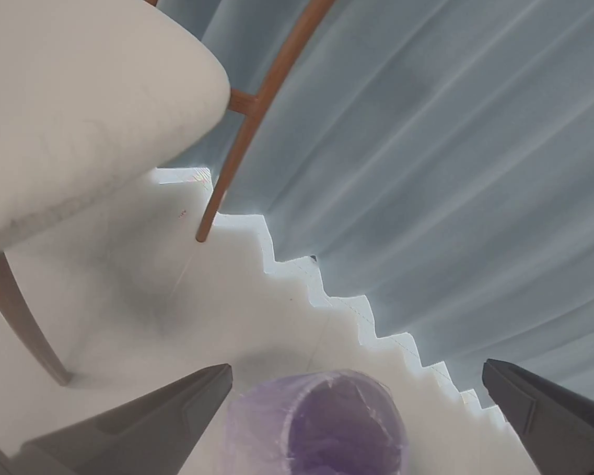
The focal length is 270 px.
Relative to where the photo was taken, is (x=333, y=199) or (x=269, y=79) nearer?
(x=269, y=79)

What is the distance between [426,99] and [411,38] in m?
0.139

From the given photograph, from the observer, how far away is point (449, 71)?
338mm

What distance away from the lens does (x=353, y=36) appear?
15.12 inches

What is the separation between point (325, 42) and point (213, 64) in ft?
0.658

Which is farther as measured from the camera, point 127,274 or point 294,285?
point 294,285

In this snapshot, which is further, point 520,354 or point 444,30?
point 520,354

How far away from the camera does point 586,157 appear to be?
0.329m

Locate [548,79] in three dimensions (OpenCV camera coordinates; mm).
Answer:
(416, -279, 296)

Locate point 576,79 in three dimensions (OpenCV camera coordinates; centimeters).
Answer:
(44.2, -26.7, 25.3)

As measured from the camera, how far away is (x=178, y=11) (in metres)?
0.419

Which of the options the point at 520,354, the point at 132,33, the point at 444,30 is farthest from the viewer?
the point at 520,354

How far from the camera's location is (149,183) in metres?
0.679

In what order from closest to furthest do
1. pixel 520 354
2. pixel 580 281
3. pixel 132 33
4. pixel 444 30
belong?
pixel 132 33
pixel 444 30
pixel 580 281
pixel 520 354

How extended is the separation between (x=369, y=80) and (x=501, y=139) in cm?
28.0

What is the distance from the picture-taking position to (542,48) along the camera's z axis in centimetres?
28.5

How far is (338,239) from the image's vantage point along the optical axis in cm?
72.0

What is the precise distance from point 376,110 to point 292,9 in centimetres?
25.2

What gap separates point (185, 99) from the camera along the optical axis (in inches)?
9.27

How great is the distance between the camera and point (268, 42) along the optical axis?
467mm

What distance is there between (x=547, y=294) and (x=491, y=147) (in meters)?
0.430

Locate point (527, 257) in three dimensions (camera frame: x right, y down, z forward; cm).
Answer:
(46.8, 4.3, 43.1)

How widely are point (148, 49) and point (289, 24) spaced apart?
317 millimetres
